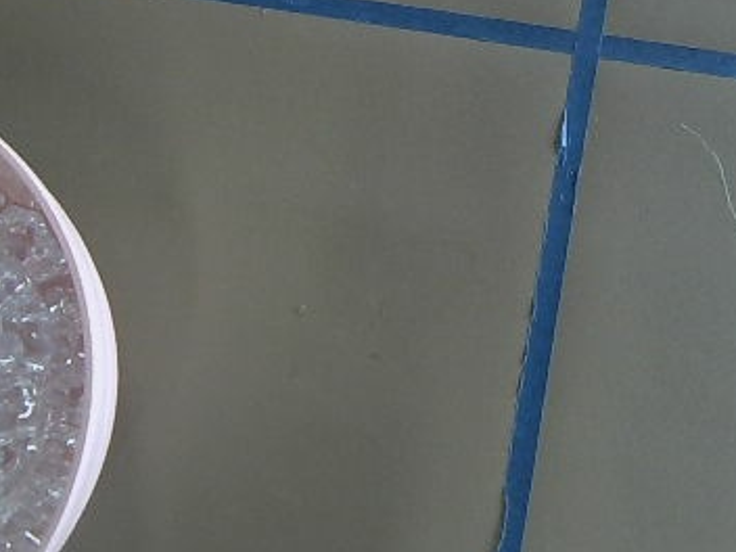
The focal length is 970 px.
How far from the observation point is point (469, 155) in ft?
1.271

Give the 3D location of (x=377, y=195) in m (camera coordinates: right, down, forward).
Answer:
(0.004, -0.033, 0.390)

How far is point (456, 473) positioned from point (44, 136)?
0.216m

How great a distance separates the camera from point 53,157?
0.405m

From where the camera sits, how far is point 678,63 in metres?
0.382

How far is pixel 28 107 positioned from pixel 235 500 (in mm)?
182

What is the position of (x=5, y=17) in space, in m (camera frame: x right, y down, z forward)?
(-0.152, -0.109, 0.414)

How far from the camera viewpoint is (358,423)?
0.381 m

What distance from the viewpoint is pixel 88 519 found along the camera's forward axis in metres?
0.388

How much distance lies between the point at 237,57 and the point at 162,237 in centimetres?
8.0

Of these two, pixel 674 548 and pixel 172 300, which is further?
pixel 172 300

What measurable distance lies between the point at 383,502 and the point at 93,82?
0.208 m

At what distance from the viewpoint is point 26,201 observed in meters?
0.360

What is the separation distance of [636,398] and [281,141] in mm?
175

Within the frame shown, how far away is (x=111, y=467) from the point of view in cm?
38.9

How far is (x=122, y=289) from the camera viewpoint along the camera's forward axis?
0.396 meters

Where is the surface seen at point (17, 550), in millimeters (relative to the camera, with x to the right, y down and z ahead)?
(-121, 95, 349)

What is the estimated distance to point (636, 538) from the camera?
36.6cm

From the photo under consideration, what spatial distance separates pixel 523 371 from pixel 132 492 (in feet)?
0.523
